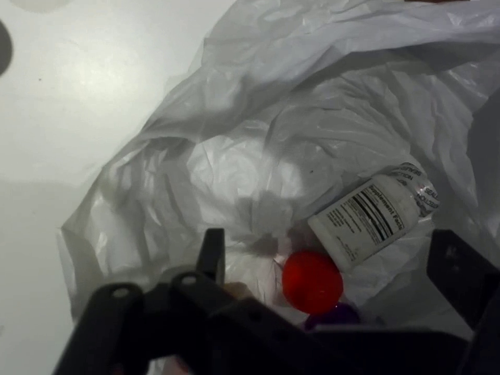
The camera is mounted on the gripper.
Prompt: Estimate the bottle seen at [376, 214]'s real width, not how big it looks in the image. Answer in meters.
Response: 0.043

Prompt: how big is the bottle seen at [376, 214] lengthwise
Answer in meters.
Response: 0.084

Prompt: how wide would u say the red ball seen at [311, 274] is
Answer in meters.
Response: 0.043

